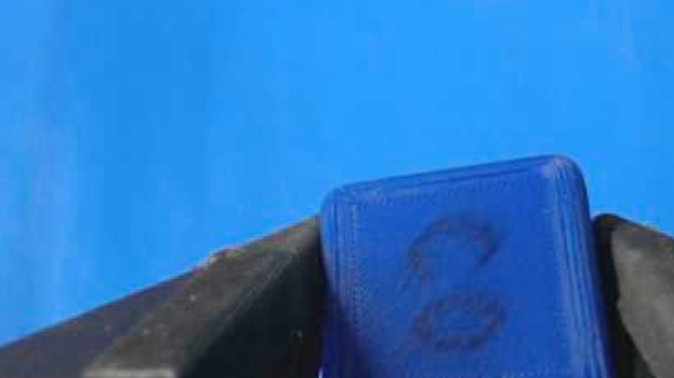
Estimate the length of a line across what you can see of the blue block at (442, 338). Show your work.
Real size ≈ 3.4 cm
Edges: (325, 353), (606, 319)
Size in pixels = √((606 - 325)² + (353 - 319)²) = 283 px
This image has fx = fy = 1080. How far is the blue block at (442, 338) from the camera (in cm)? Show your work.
Distance = focal length × real size / size in pixels = 1080 × 3.4 / 283 = 13.0 cm
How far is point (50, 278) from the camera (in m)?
0.385
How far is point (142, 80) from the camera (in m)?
0.424
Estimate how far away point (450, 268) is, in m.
0.134
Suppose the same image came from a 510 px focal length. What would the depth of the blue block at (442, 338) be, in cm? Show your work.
Distance = focal length × real size / size in pixels = 510 × 3.4 / 283 = 6.1 cm
